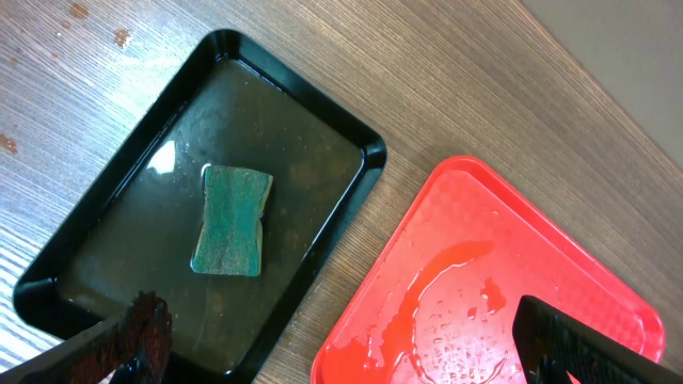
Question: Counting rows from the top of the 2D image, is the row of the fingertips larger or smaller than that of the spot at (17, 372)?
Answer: Smaller

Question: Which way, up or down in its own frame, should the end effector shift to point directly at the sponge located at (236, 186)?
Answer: Down

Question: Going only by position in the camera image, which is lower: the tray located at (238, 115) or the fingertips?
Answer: The fingertips

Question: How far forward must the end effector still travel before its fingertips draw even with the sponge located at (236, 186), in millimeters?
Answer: 194 millimeters

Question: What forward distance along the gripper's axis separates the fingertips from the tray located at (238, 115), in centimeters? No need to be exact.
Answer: 25 centimeters

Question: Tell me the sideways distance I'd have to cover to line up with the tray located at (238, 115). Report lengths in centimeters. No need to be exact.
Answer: Left 10 centimeters

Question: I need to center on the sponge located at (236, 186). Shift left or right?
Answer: Left

